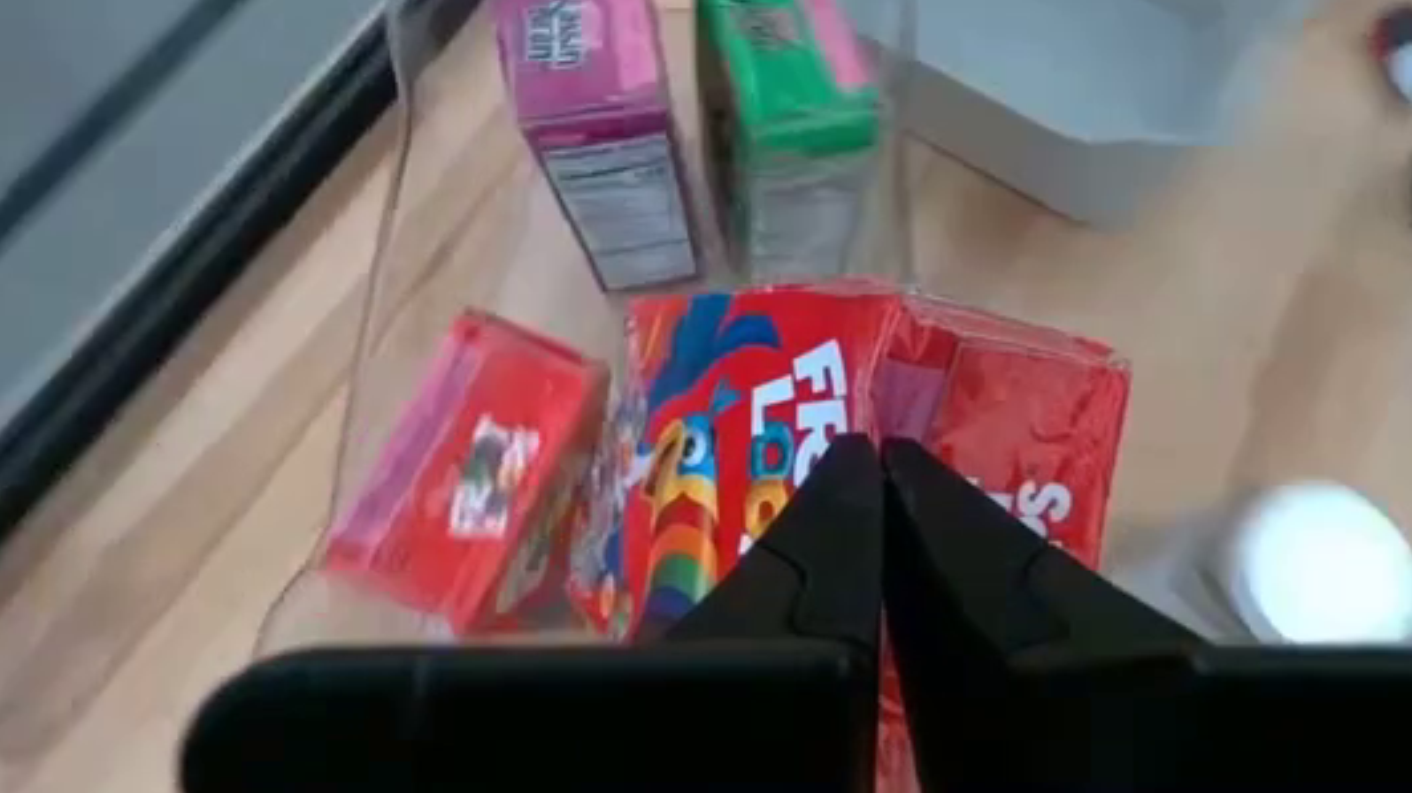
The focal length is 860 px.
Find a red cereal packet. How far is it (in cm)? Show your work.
Pixel: (449, 537)
Edges: (419, 608), (550, 339)
Apparent span = √((550 − 419)² + (608 − 339)²) = 299 px
Actual span ≈ 6.8 cm
Distance from the camera = focal length × actual span ÷ apparent span = 860 × 6.8 ÷ 299 = 19.6 cm
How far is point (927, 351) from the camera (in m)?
0.117
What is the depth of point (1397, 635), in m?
0.207
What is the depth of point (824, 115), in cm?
23.5
